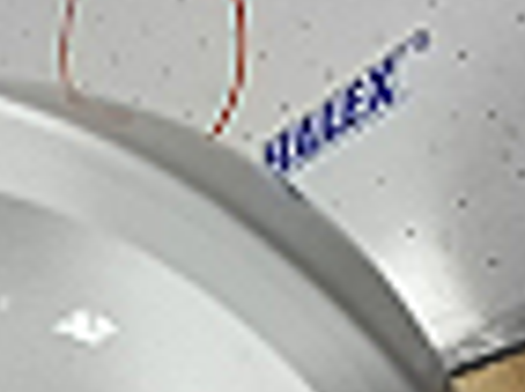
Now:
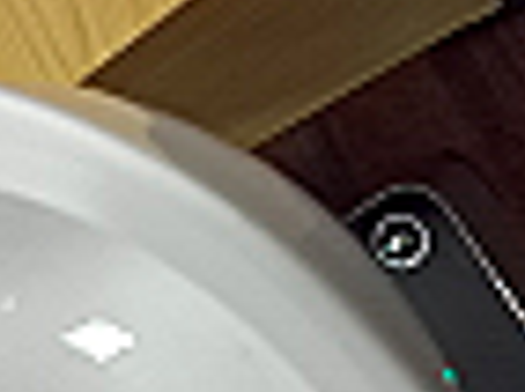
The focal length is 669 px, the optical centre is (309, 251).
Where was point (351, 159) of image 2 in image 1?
hidden
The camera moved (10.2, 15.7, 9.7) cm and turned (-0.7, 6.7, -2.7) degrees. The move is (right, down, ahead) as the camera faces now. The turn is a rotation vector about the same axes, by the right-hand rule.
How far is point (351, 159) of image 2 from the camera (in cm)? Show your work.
Same point in image 1: hidden, so can't triangulate
Depth ≈ 98.7 cm
